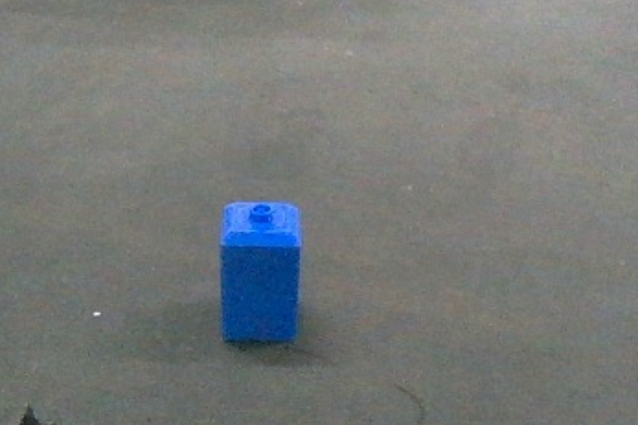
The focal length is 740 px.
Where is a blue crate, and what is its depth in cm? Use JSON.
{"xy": [260, 230], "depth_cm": 42.2}
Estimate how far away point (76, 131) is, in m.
0.73
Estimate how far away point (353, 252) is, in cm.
55.1
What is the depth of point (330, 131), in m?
0.76
